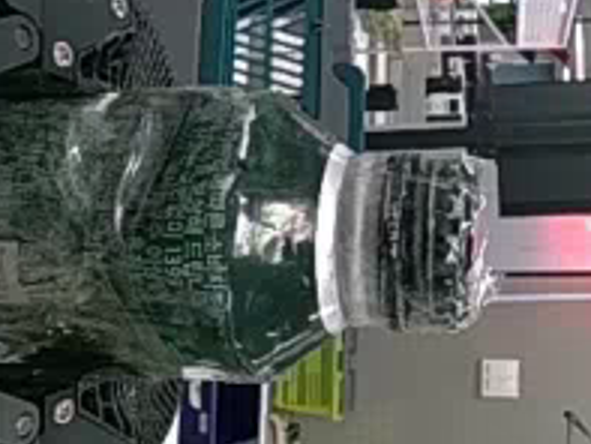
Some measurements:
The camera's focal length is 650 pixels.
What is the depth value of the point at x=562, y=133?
55.7 in
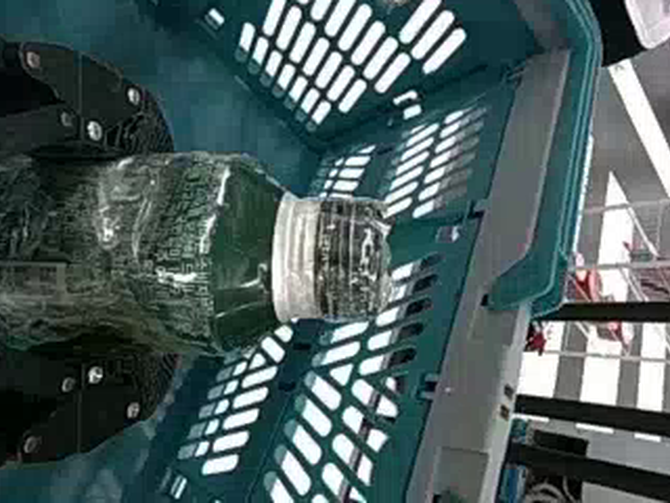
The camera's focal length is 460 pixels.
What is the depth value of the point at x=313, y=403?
9.6 in
